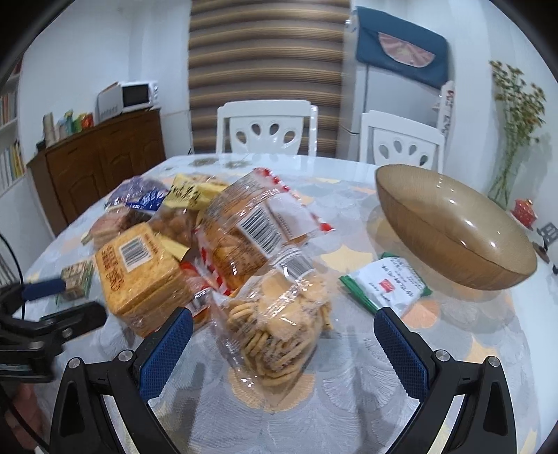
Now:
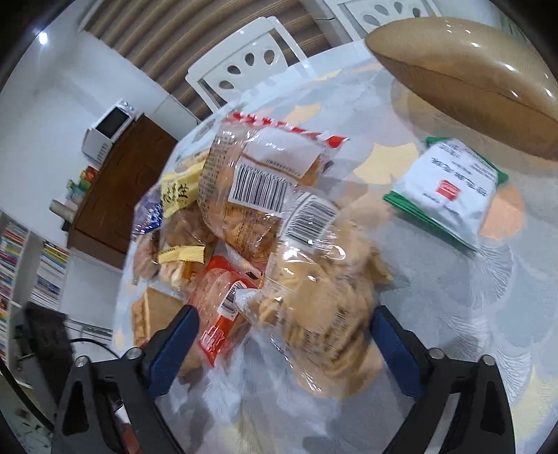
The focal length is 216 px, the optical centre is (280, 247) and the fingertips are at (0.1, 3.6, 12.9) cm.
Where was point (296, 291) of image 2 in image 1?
[273, 303]
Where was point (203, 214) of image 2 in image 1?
[199, 224]
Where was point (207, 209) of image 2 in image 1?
[214, 221]
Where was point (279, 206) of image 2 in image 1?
[269, 250]
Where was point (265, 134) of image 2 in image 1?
[285, 197]
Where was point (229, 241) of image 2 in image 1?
[218, 254]
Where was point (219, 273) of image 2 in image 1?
[192, 275]
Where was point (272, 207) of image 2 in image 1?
[264, 247]
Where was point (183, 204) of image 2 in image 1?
[190, 206]
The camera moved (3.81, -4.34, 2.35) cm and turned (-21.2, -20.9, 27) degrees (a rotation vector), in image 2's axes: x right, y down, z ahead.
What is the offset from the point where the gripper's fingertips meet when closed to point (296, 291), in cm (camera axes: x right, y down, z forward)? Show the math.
Same point in image 1: (273, 303)
Lens distortion: small
Without the rotation = (273, 303) rotated by (21.2, 20.9, -27) degrees = (360, 202)
Parallax in y = 202 − 291 = -89 px
Pixels from centre = 202 − 247 = -45 px
Depth = (focal length × move down − pixels from centre × move ahead) / parallax = (216 × (-4.34) − (-45) × 2.35) / (-89) = (-937.44 − (-105.75)) / (-89) = -831.69 / (-89) = 9.3 cm
Right of the camera = (x − centre x) × depth / focal length = (296 − 280) × 9.3 / 216 = 0.7 cm
Down from the camera = (y − centre y) × depth / focal length = (291 − 247) × 9.3 / 216 = 1.9 cm
Offset = (right, down, depth) − fingertips = (0.7, 1.9, 9.3) − (0.1, 3.6, 12.9) = (0.6, -1.7, -3.6) cm
Between the fingers? no
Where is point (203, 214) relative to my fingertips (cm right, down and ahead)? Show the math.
Same point in image 1: (199, 224)
Lens distortion: small
Without the rotation = (199, 224) rotated by (21.2, 20.9, -27) degrees = (256, 167)
Parallax in x = 256 − 203 = 53 px
Pixels from centre = 256 − 280 = -24 px
Depth = (focal length × move right − pixels from centre × move ahead) / parallax = (216 × 3.81 − (-24) × 2.35) / 53 = (822.96 − (-56.4)) / 53 = 879.36 / 53 = 16.6 cm
Right of the camera ≈ -6.2 cm
Down from the camera ≈ -2.7 cm
Offset = (right, down, depth) − fingertips = (-6.2, -2.7, 16.6) − (0.1, 3.6, 12.9) = (-6.3, -6.3, 3.7) cm
Between the fingers? no
